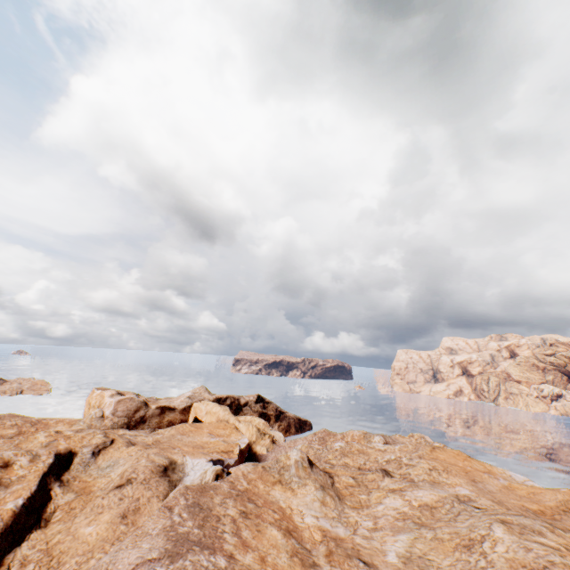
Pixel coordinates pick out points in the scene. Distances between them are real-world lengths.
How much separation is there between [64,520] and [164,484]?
6784 mm

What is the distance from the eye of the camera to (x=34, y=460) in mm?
25125

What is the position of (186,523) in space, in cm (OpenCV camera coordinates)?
(-571, 1383, 1655)

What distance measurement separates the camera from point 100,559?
1570cm

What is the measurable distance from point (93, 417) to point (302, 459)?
4191cm

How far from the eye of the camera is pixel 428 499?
2278cm

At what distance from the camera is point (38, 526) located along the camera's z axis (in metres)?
19.6

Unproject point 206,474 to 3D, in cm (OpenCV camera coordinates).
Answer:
(-644, 1546, 2328)

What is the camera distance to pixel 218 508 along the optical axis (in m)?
18.8

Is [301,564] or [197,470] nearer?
[301,564]

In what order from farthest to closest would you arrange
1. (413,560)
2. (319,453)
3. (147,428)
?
(147,428), (319,453), (413,560)

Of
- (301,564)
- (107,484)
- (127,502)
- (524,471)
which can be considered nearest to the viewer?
(301,564)

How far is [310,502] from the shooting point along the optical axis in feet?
72.7

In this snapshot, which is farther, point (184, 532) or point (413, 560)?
point (413, 560)

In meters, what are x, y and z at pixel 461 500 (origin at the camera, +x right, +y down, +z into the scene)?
(14.38, 17.50, 23.19)

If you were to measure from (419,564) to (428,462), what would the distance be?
14.6 m

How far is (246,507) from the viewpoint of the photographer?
65.3 feet

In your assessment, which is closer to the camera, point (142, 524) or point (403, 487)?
point (142, 524)

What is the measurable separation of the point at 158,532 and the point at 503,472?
112 feet

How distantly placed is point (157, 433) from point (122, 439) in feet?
37.4

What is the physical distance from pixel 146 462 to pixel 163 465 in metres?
1.40

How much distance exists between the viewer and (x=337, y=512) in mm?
21906

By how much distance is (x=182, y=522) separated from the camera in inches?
650
